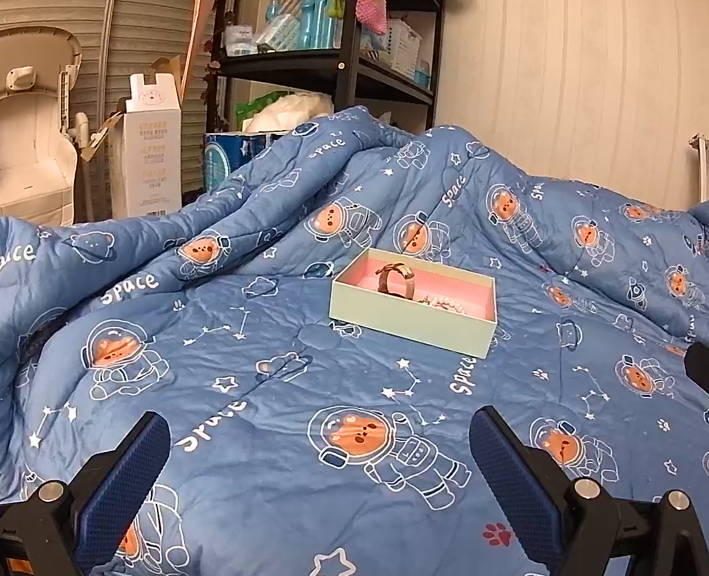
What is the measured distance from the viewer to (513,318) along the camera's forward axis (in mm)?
531

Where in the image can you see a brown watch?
(390,278)

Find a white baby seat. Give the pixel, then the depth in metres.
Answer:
(20, 135), 0.856 metres

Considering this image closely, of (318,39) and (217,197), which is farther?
(318,39)

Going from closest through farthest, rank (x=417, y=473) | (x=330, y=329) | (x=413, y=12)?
(x=417, y=473), (x=330, y=329), (x=413, y=12)

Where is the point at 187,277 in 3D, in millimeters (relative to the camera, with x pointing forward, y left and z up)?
(448, 212, 15)

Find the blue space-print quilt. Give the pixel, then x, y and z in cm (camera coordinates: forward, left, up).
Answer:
(259, 443), at (25.7, 6.9, -11.6)

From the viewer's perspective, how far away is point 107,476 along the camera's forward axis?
0.07 metres

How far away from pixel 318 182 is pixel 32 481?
1.835ft

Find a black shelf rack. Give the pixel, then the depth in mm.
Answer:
(352, 14), 735 mm

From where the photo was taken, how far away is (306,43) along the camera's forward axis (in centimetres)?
87.2

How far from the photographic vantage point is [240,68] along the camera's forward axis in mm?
937

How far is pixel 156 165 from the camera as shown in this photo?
627 mm

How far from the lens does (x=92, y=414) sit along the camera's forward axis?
0.786 feet

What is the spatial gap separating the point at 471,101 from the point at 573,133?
449mm

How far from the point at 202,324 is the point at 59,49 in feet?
4.37

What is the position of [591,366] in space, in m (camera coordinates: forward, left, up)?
(0.425, -0.321, -0.100)

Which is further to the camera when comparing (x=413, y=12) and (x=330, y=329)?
(x=413, y=12)

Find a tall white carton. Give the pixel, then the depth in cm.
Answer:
[150, 149], 60.5 cm

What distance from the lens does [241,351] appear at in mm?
365

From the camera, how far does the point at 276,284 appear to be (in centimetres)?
52.3

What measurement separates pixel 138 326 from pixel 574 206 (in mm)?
776
